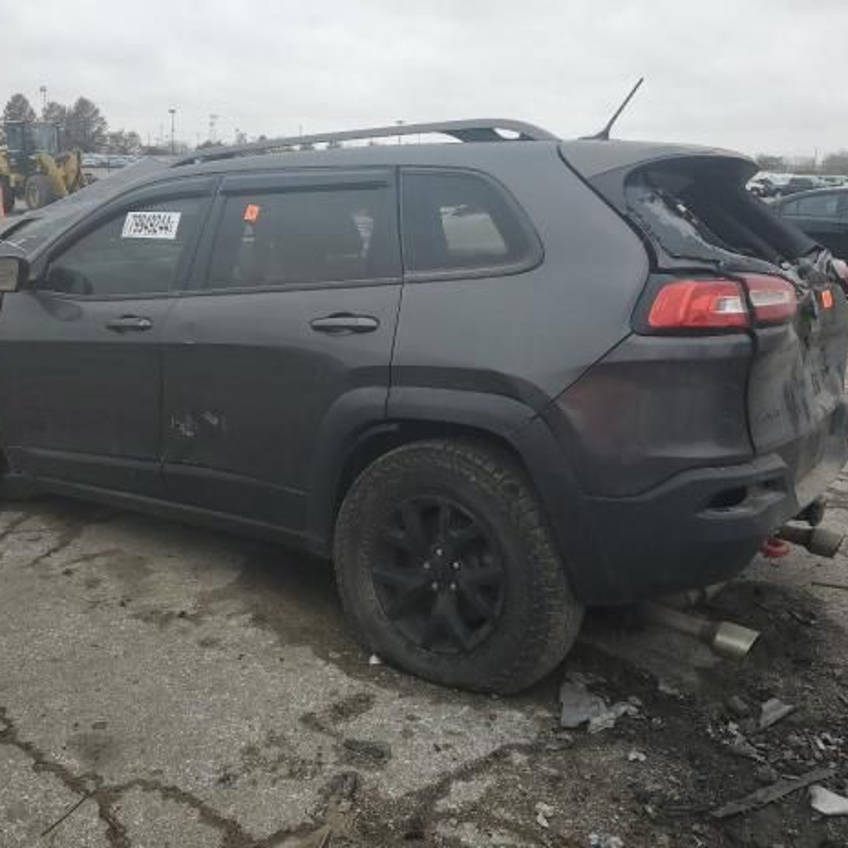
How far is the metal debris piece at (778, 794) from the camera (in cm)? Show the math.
Endpoints: (714, 818), (831, 770)
Real span ≈ 33.4 cm
Apparent span = sqrt((831 - 714)^2 + (818 - 770)^2) = 126 px
Focal length ≈ 930 px
Distance = focal length * real span / apparent span = 930 * 33.4 / 126 = 246.5 cm
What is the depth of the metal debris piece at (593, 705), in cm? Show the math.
Endpoints: (558, 703), (638, 703)
Real span ≈ 24.6 cm
Apparent span = 638 - 558 = 80 px
Distance = focal length * real span / apparent span = 930 * 24.6 / 80 = 286.0 cm
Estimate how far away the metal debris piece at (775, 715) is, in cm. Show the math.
Endpoints: (757, 729), (793, 705)
Real span ≈ 13.2 cm
Apparent span = sqrt((793 - 757)^2 + (729 - 705)^2) = 43 px
Distance = focal length * real span / apparent span = 930 * 13.2 / 43 = 285.5 cm
